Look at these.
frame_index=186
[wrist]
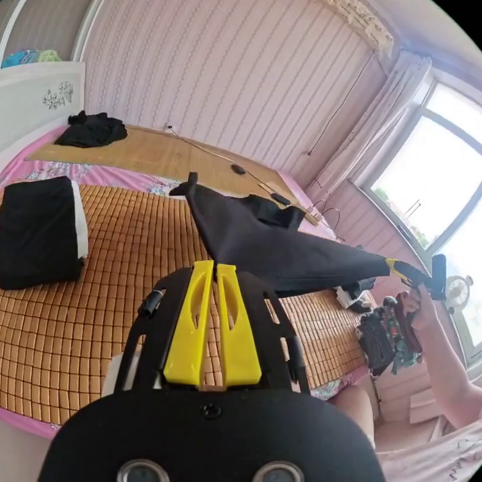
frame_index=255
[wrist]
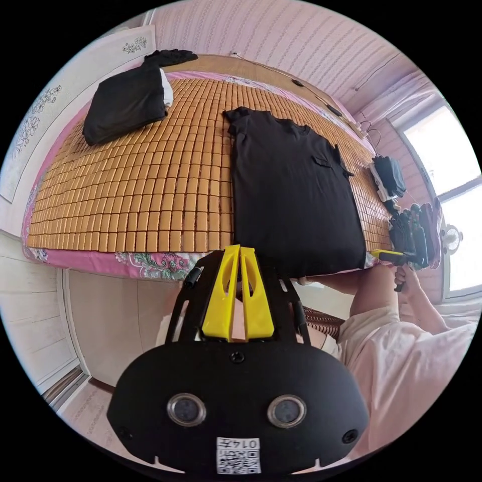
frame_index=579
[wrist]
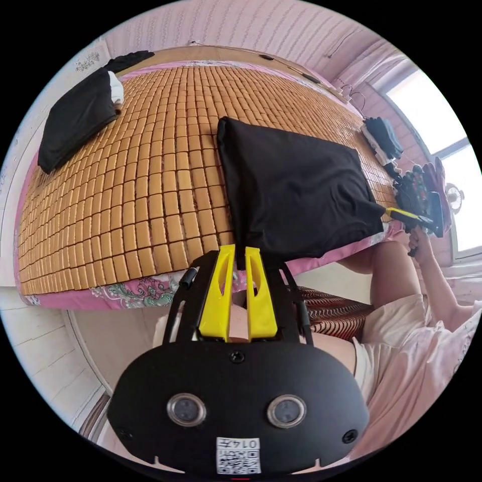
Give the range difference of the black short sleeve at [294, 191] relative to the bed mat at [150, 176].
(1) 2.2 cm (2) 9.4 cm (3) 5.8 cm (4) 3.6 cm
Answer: (3)
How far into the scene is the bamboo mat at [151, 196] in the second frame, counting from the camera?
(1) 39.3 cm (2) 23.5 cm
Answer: (2)
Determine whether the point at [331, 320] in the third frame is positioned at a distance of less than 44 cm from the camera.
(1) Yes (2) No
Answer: (1)
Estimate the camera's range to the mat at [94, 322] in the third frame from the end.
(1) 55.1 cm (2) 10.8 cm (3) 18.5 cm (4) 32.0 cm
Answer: (4)
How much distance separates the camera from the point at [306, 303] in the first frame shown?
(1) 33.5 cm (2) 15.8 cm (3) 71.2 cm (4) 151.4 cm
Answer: (3)
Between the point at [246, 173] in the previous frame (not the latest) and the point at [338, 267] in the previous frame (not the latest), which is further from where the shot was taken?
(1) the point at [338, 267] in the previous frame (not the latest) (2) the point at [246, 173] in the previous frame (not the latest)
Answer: (1)
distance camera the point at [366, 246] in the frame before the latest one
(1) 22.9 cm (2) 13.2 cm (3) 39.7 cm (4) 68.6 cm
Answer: (3)
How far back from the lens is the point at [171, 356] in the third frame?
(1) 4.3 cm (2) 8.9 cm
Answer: (1)
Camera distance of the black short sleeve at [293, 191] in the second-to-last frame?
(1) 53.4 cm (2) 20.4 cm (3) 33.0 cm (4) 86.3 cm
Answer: (3)
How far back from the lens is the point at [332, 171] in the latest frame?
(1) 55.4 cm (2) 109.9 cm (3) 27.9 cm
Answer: (3)
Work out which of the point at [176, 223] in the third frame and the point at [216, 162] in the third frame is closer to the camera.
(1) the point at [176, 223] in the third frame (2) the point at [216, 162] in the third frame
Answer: (1)
